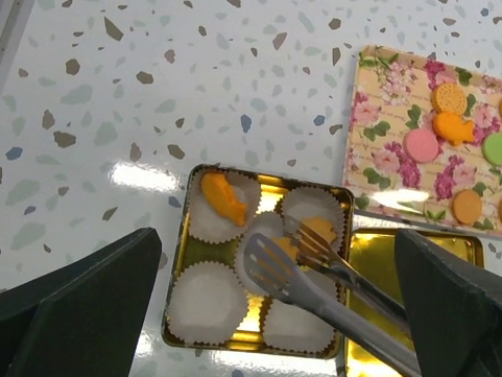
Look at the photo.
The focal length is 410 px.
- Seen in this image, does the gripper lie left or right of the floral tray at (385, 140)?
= left
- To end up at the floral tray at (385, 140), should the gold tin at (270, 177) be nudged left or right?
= right
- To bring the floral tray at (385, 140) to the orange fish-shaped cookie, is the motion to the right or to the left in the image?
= left
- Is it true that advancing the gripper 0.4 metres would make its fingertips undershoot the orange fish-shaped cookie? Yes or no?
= No.
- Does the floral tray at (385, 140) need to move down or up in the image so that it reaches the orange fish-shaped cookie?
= down
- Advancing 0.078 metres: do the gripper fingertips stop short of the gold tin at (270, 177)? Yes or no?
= Yes.
